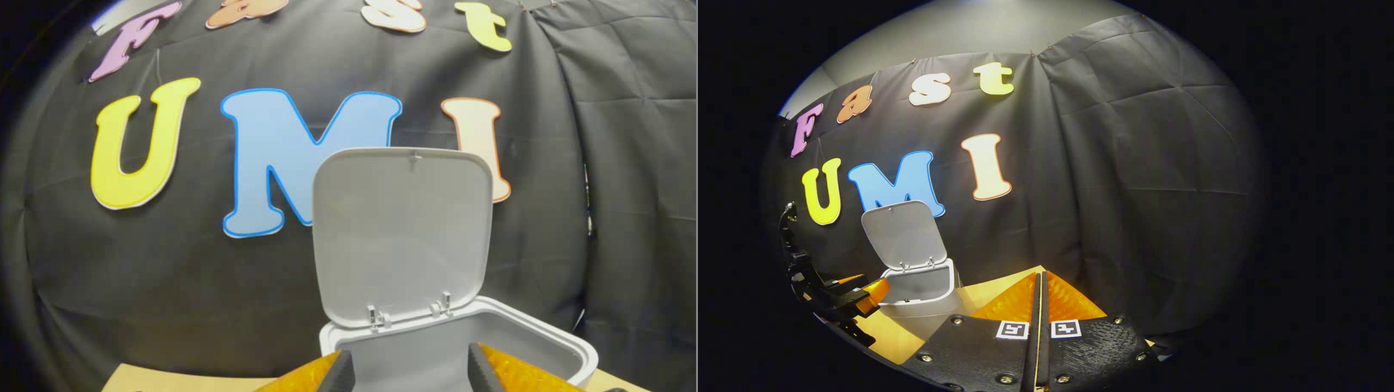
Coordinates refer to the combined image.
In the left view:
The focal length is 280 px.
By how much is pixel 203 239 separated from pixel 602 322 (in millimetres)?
1173

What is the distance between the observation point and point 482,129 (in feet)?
2.26

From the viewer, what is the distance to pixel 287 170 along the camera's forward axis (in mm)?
583

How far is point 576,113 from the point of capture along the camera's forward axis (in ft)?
2.32

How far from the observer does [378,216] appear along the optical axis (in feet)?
1.00

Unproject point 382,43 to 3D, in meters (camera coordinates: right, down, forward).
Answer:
(0.069, -0.505, 0.674)

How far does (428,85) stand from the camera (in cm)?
68.1

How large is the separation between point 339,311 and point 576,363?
27.0 cm

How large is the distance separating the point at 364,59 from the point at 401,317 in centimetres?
68.7

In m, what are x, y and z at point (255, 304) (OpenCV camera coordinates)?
(-0.214, 0.259, 0.534)

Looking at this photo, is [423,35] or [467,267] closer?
[467,267]

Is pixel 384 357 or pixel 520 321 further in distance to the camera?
pixel 384 357

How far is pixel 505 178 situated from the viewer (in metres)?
0.69

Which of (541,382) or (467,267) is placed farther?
(467,267)

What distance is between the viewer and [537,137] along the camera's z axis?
2.358 feet

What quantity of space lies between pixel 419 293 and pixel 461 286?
6.5 centimetres

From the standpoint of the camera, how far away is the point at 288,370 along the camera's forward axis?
52.7 cm
